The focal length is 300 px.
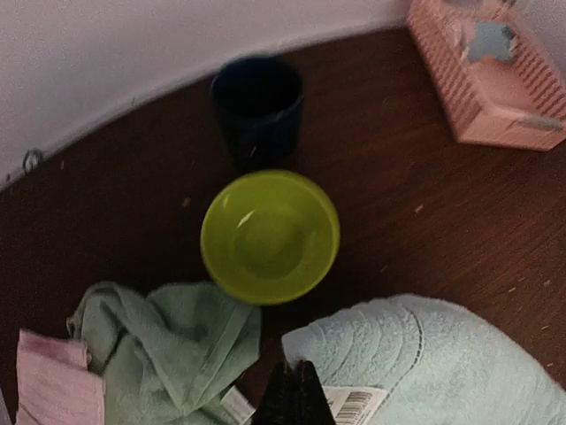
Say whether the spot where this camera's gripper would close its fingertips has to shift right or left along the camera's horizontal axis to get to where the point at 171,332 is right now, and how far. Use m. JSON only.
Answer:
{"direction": "left", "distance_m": 0.095}

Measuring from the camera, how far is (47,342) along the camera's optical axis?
0.220 meters

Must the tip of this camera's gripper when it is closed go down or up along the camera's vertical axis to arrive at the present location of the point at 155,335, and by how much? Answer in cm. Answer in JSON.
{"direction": "down", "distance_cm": 3.6}

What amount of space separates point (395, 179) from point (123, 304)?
303mm

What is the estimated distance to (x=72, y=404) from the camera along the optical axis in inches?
7.29

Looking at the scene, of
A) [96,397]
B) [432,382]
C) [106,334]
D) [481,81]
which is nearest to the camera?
[432,382]

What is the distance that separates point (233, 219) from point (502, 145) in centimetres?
37.0

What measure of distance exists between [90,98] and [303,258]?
1.215ft

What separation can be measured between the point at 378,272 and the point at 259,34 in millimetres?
363

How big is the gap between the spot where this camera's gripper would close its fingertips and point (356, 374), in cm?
4.4

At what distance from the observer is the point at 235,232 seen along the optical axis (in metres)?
0.280

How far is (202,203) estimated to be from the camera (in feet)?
1.013

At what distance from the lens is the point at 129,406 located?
0.702 ft

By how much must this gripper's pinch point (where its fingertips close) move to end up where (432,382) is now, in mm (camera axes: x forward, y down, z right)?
(44, 37, 78)

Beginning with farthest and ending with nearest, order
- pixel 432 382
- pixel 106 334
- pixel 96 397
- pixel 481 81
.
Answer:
pixel 481 81 → pixel 106 334 → pixel 96 397 → pixel 432 382

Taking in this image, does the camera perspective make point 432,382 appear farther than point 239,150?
No

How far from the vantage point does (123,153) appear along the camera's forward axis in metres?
0.333

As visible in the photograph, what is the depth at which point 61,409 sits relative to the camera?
180mm

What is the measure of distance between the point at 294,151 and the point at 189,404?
0.906 feet

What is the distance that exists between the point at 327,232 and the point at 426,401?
6.21 inches

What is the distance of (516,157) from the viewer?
0.334 meters

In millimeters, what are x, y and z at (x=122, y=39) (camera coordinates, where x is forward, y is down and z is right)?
(288, -230, -213)

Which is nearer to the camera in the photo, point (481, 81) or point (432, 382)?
point (432, 382)

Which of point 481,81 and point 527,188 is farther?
point 481,81

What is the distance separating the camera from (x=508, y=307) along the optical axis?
0.267 metres

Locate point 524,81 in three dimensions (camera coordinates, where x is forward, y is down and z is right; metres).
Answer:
(0.366, -0.243, 0.407)

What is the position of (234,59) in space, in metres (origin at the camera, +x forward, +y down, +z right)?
(0.401, -0.244, -0.084)
